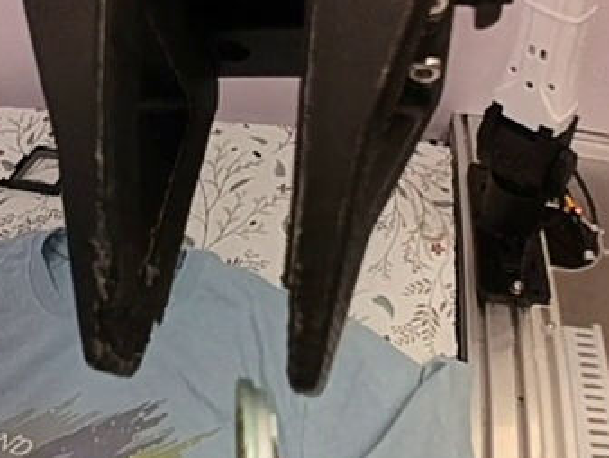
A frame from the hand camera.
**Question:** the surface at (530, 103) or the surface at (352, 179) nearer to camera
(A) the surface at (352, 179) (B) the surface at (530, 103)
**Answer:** (A) the surface at (352, 179)

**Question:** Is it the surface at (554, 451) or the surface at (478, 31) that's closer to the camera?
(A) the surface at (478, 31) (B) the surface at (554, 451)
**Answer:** (B) the surface at (554, 451)

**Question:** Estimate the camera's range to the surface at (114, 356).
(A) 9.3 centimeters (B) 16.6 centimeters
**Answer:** (A) 9.3 centimeters

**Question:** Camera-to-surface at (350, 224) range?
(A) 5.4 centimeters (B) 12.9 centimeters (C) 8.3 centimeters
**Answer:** (C) 8.3 centimeters

